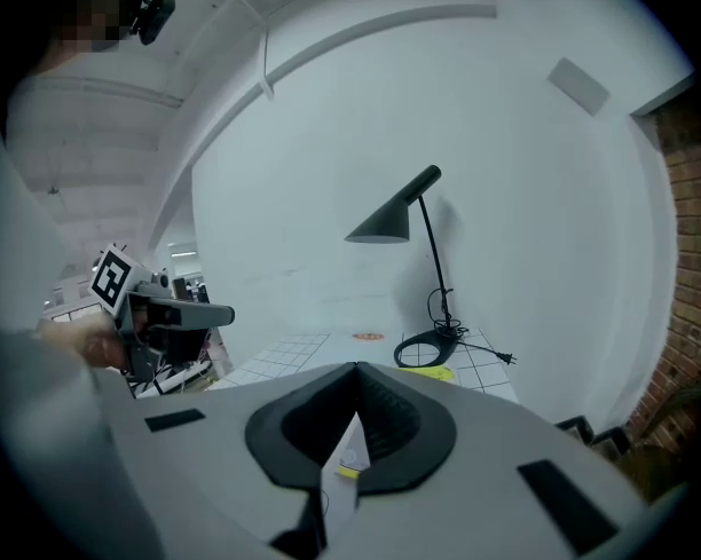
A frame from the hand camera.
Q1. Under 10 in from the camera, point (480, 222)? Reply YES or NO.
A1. NO

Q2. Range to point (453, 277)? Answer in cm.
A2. 50.5 cm

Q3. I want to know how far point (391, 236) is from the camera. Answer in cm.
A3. 34.3 cm

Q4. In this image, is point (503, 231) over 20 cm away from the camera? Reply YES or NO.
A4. YES

